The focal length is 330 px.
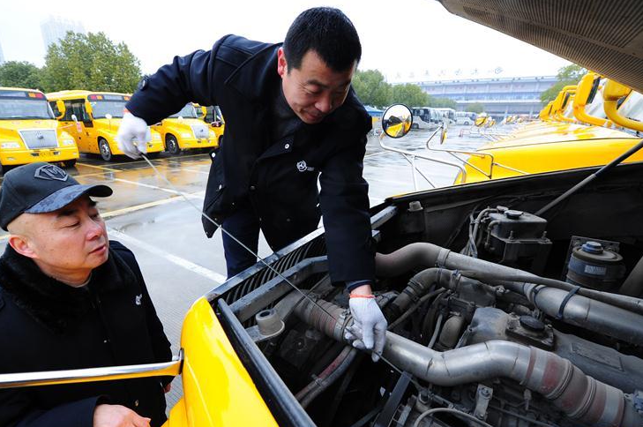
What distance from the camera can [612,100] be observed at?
3806 mm

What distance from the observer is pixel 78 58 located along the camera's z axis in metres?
21.2

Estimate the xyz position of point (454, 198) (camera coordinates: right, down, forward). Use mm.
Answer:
(900, -93, 2374)

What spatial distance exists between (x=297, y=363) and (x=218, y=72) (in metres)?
1.54

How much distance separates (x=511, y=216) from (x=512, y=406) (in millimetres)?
1023

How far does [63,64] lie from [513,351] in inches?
1136

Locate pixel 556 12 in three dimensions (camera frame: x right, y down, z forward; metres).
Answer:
(0.78, -0.67, 1.23)

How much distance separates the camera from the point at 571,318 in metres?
1.27

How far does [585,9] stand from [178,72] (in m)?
1.88

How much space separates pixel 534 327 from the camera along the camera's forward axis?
1.30 meters

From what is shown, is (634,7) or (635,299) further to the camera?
(635,299)

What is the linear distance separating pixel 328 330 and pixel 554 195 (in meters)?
1.87

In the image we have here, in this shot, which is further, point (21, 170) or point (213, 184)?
point (213, 184)

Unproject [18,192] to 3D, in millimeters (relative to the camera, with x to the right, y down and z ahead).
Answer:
(-1043, -72, 1074)

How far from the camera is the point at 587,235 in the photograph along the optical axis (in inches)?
91.0

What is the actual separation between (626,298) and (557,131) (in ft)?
18.5

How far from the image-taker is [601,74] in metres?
1.84

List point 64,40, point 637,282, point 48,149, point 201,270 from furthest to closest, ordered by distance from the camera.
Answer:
point 64,40 → point 48,149 → point 201,270 → point 637,282

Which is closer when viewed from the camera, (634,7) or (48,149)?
(634,7)

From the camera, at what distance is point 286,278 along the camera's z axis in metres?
1.46

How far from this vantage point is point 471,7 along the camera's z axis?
5.18 ft

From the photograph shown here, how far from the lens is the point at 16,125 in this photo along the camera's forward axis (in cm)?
854

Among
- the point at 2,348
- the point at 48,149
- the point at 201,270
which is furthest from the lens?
the point at 48,149
